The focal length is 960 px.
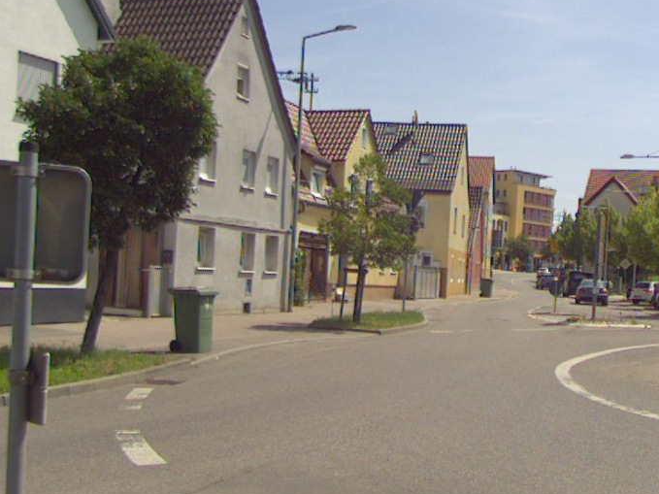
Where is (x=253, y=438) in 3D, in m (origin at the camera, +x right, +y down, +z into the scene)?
(-0.64, 1.59, 8.26)

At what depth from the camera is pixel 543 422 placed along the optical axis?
30.8 ft

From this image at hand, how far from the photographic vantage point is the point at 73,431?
8.50 meters

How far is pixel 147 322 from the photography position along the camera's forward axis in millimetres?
20996

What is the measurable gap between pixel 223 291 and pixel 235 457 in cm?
1928

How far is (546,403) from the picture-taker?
10.7 meters

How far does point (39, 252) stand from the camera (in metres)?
3.53

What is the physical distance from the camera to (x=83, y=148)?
12732mm

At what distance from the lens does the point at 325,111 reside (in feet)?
130

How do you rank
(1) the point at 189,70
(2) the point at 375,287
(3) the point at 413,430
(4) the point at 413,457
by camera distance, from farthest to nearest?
(2) the point at 375,287
(1) the point at 189,70
(3) the point at 413,430
(4) the point at 413,457

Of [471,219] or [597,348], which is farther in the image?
[471,219]

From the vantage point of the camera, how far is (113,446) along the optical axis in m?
7.67

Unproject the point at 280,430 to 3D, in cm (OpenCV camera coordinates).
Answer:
(-44, 160, 866)

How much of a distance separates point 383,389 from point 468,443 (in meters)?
3.60

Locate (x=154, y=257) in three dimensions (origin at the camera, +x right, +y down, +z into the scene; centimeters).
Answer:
(-429, 27, 2425)

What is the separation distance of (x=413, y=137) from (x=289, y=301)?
23.6 meters

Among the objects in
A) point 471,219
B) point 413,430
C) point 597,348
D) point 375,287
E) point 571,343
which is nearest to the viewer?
point 413,430

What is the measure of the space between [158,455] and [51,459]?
0.79m

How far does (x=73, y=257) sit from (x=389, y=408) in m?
6.86

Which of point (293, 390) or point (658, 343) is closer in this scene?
point (293, 390)

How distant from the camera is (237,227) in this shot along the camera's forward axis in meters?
27.6

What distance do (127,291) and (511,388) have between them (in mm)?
14874

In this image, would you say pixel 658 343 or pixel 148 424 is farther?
pixel 658 343
